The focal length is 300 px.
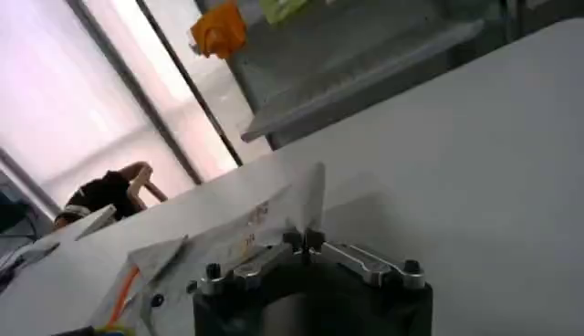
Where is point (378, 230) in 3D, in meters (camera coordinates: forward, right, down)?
(0.280, 0.076, 0.052)

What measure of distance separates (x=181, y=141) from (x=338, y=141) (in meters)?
1.652

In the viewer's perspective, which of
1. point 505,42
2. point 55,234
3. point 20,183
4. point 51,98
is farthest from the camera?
point 20,183

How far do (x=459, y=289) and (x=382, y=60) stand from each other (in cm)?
104.8

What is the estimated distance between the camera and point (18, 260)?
0.874m

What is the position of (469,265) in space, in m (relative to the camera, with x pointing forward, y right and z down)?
(0.206, 0.120, 0.063)

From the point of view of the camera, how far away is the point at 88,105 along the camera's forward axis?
1.916 metres

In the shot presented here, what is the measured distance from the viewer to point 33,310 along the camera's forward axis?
53.7 centimetres

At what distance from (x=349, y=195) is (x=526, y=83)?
268 millimetres

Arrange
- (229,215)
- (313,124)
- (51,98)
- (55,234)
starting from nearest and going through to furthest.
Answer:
(229,215)
(55,234)
(313,124)
(51,98)

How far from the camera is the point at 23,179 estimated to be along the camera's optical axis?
2.248m

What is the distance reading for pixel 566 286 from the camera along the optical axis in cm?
17.0

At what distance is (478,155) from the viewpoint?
30.3cm

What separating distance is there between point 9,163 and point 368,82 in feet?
8.607

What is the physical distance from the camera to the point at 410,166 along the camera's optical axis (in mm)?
344

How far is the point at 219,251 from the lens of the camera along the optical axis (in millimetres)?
386

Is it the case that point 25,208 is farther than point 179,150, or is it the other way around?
point 179,150

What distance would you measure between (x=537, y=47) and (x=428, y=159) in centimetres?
29.4

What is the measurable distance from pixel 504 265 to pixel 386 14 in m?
1.331

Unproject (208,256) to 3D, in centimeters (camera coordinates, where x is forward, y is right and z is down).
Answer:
(39.3, -11.3, 10.7)

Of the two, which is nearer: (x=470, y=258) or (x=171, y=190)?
(x=470, y=258)

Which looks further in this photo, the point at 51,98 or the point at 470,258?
the point at 51,98

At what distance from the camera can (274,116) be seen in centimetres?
120.9
